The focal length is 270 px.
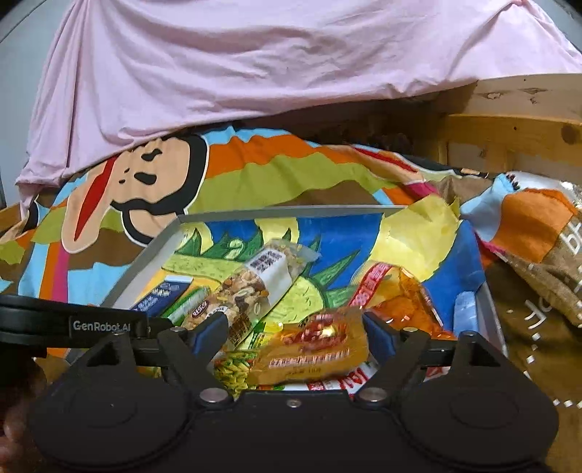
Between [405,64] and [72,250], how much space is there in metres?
0.64

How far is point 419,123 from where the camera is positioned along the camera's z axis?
1.724 ft

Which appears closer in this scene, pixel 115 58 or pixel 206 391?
pixel 206 391

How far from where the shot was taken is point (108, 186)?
0.41 m

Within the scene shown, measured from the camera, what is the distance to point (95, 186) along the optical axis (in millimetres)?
418

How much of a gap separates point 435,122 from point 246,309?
1.713 ft

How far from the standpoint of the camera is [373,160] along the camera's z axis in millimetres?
390

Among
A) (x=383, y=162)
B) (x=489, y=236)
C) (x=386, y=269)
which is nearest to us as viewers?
(x=386, y=269)

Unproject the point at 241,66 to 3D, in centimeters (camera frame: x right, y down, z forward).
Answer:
(-10.3, -36.1, 43.6)

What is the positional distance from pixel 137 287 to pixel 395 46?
0.57 meters

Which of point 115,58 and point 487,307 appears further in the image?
point 115,58

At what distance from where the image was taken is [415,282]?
7.56 inches

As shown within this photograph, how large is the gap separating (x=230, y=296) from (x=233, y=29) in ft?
1.73

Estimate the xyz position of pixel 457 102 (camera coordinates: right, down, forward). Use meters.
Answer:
(0.311, -0.282, 0.393)

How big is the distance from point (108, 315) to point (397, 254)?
0.814 feet

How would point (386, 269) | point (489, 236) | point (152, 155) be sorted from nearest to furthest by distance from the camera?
point (386, 269), point (489, 236), point (152, 155)

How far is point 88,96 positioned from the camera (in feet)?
1.76

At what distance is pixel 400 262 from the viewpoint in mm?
251

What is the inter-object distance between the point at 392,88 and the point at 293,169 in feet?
0.81

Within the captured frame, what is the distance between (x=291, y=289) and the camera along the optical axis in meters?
0.25

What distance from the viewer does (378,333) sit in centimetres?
10.7

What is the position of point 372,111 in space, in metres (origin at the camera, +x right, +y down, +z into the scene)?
(0.223, -0.401, 0.685)

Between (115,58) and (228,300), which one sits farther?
(115,58)
